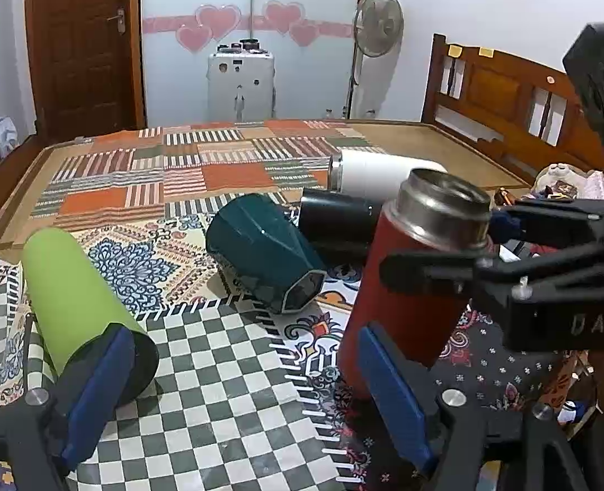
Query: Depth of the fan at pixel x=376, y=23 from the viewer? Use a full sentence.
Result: The depth of the fan at pixel x=376, y=23 is 161.7 cm.
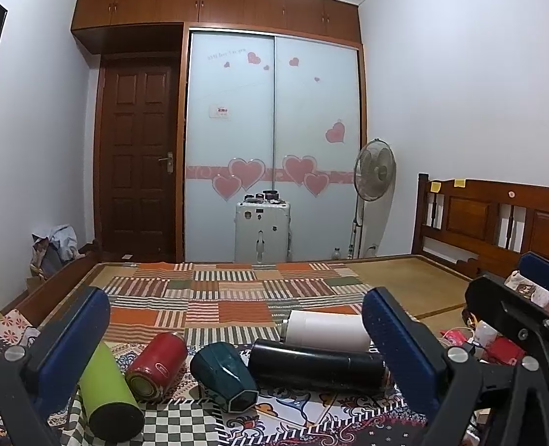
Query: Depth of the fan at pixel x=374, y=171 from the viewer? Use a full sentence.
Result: The depth of the fan at pixel x=374, y=171 is 202.2 cm.
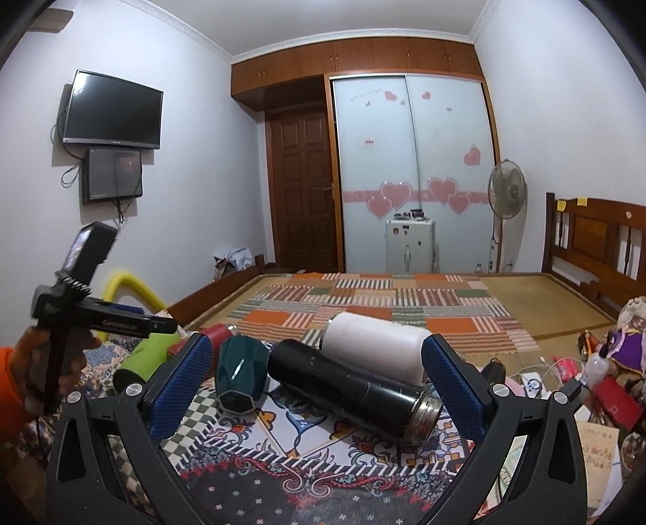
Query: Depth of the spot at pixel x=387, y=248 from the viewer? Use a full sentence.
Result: The depth of the spot at pixel x=387, y=248 is 185.1 cm.
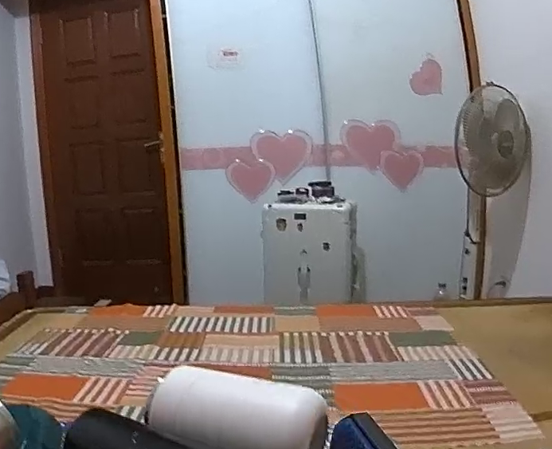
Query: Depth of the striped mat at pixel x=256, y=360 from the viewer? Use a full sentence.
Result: The depth of the striped mat at pixel x=256, y=360 is 110.8 cm.
